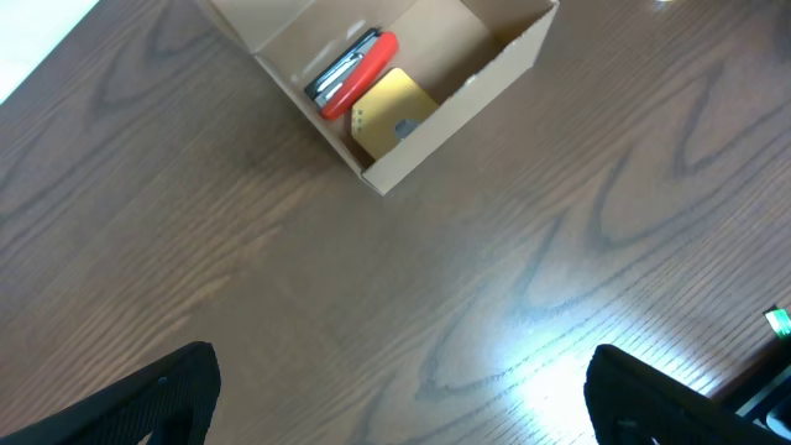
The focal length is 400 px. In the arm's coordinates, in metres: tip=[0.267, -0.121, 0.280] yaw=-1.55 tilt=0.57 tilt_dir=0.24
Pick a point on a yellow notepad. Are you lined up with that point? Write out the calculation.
Yellow notepad: pixel (397, 105)
Going straight down, the gripper lands at: (439, 288)
Offset right in the image ~ -0.039 m
Offset up in the image ~ 0.177 m
Image right, in the arm's axes = (cos(yaw), sin(yaw)) = (cos(-1.55), sin(-1.55)) = (0.021, -1.000)
Image up, in the arm's axes = (-sin(yaw), cos(yaw)) = (1.000, 0.021)
Move = offset right * image right + offset up * image up = -0.039 * (0.021, -1.000) + 0.177 * (1.000, 0.021) = (0.176, 0.043) m
Goal = tip + move = (0.267, -0.121) + (0.176, 0.043) = (0.443, -0.078) m
Distance to move = sqrt(0.176**2 + 0.043**2) = 0.181 m
Lined up (within 0.02 m)? 0.181 >= 0.02, so no
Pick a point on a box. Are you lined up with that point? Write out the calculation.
Box: pixel (471, 41)
Going straight down, the gripper lands at: (439, 288)
Offset right in the image ~ 0.033 m
Offset up in the image ~ 0.242 m
Image right, in the arm's axes = (cos(yaw), sin(yaw)) = (cos(-1.55), sin(-1.55)) = (0.021, -1.000)
Image up, in the arm's axes = (-sin(yaw), cos(yaw)) = (1.000, 0.021)
Move = offset right * image right + offset up * image up = 0.033 * (0.021, -1.000) + 0.242 * (1.000, 0.021) = (0.243, -0.028) m
Goal = tip + move = (0.267, -0.121) + (0.243, -0.028) = (0.510, -0.149) m
Distance to move = sqrt(0.243**2 + (-0.028)**2) = 0.245 m
Lined up (within 0.02 m)? 0.245 >= 0.02, so no
